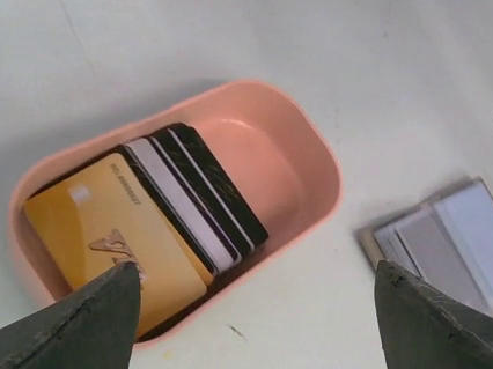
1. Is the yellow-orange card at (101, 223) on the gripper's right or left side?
It's left for the yellow-orange card at (101, 223).
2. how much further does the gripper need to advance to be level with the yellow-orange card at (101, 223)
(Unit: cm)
I'd say 7.1 cm.
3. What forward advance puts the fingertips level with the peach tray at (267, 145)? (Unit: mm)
That'd be 171 mm.
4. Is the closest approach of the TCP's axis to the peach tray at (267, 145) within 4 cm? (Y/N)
N
